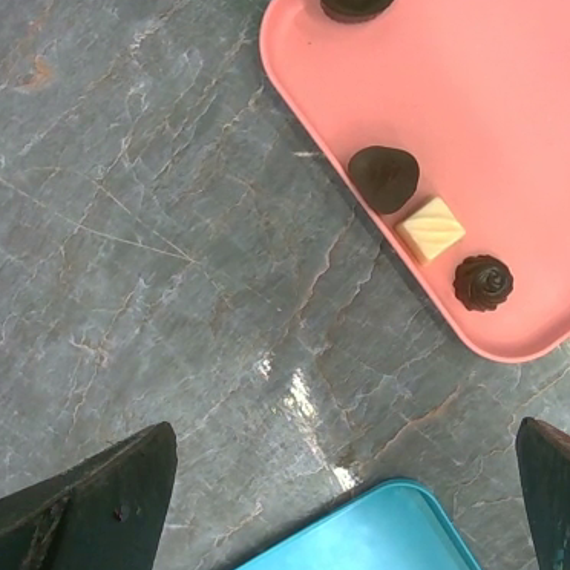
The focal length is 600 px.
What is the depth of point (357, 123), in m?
0.30
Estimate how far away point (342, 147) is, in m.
0.30
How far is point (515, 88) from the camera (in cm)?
30.1
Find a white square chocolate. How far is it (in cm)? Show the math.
Position in the image: (432, 227)
Endpoints: (407, 247), (451, 214)
Span in the image = √((451 − 407)² + (247 − 214)²) = 55 px
Physical span ≈ 2.7 cm
Depth = focal length × physical span / span in the image = 600 × 2.7 / 55 = 29.5 cm
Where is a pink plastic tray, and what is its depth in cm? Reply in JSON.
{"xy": [569, 120], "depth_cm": 30.3}
